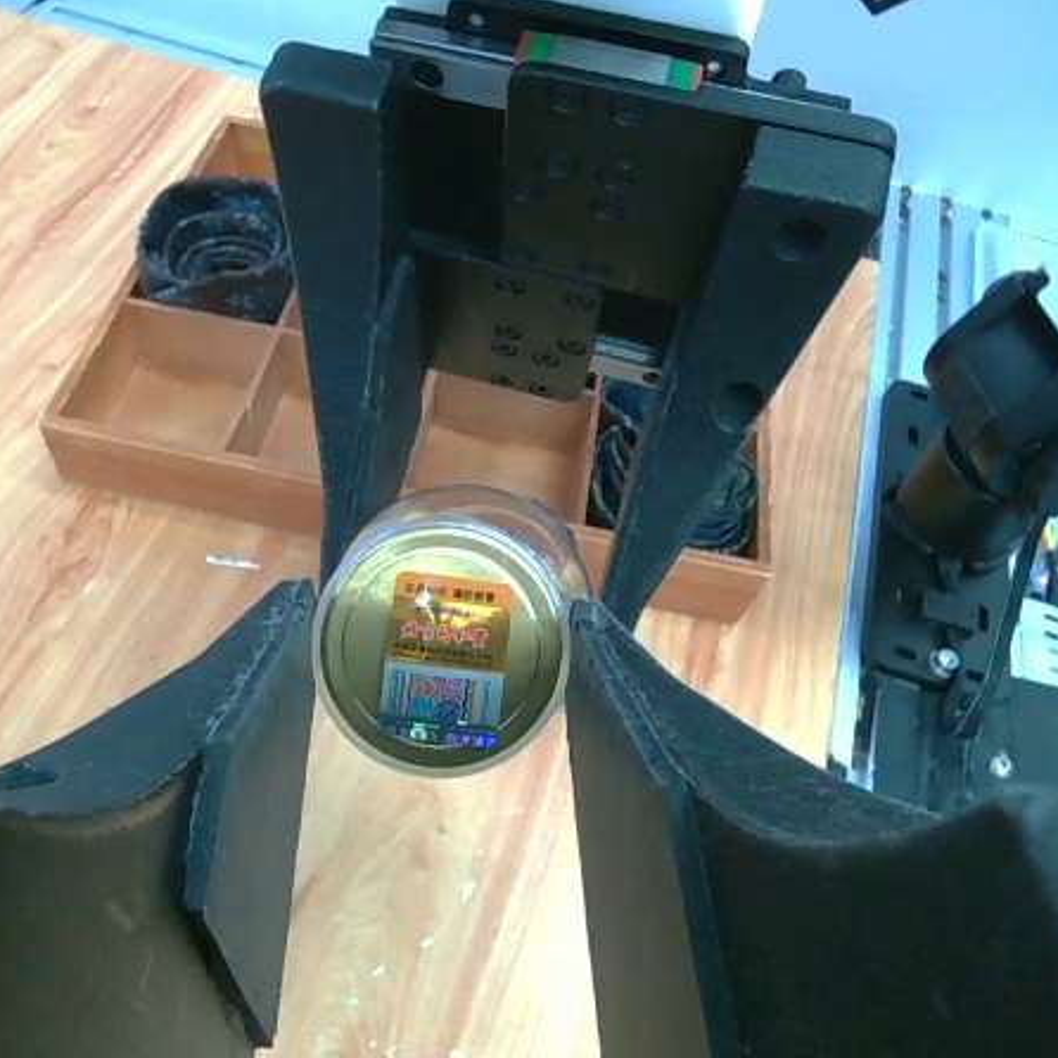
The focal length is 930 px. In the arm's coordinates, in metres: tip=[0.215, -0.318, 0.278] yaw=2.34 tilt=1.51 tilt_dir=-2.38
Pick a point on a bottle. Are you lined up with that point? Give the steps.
Bottle: pixel (442, 636)
Spot straight below the gripper: (444, 612)
Gap right in the image ~ 0.000 m
Gap up in the image ~ -0.008 m
Image right, in the arm's axes = (cos(yaw), sin(yaw)) = (cos(2.34), sin(2.34)) = (-0.696, 0.718)
Image up, in the arm's axes = (-sin(yaw), cos(yaw)) = (-0.718, -0.696)
Move = gap right * image right + gap up * image up = 0.000 * (-0.696, 0.718) + (-0.008) * (-0.718, -0.696) = (0.006, 0.006) m
Target = tip + move = (0.215, -0.318) + (0.006, 0.006) = (0.221, -0.312) m
Length of the move = sqrt(0.006**2 + 0.006**2) = 0.008 m
Lined up (within 0.02 m)? 0.008 < 0.02, so yes
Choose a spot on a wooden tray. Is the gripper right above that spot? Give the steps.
Wooden tray: pixel (183, 406)
Spot straight below the gripper: (444, 612)
Gap right in the image ~ -0.133 m
Gap up in the image ~ 0.261 m
Image right, in the arm's axes = (cos(yaw), sin(yaw)) = (cos(2.34), sin(2.34)) = (-0.696, 0.718)
Image up, in the arm's axes = (-sin(yaw), cos(yaw)) = (-0.718, -0.696)
Move = gap right * image right + gap up * image up = -0.133 * (-0.696, 0.718) + 0.261 * (-0.718, -0.696) = (-0.095, -0.277) m
Target = tip + move = (0.215, -0.318) + (-0.095, -0.277) = (0.120, -0.595) m
Length of the move = sqrt((-0.095)**2 + (-0.277)**2) = 0.293 m
Lined up (within 0.02 m)? 0.293 >= 0.02, so no
